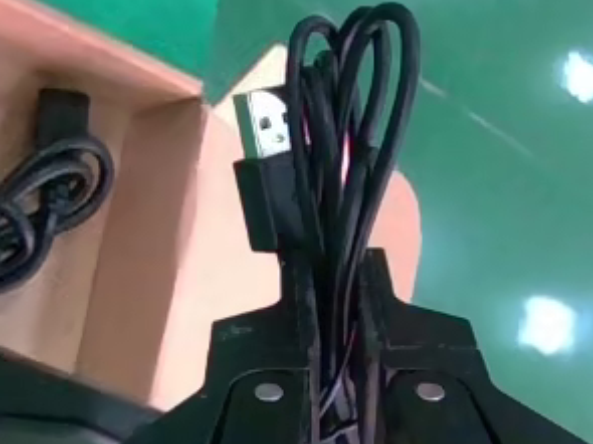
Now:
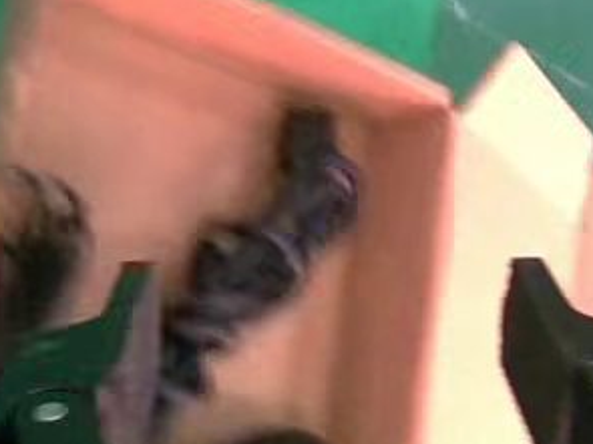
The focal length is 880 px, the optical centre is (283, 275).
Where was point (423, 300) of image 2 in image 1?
[167, 283]
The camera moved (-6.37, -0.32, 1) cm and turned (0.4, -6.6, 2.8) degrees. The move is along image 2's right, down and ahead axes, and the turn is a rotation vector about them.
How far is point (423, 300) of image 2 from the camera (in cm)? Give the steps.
In image 1: (167, 283)
Lens distortion: small
With the camera's turn undone = (167, 283) rotated by (-0.4, 6.6, -2.8) degrees = (270, 292)
Disparity in x = 270 − 423 = -153 px
Pixels from centre = 270 − 283 = -13 px
Depth = (focal length × move right − pixels from centre × move ahead) ÷ disparity = (880 × (-6.37) − (-13) × 1) ÷ (-153) = (-5605.6 − (-13)) ÷ (-153) = -5592.6 ÷ (-153) = 36.6 cm
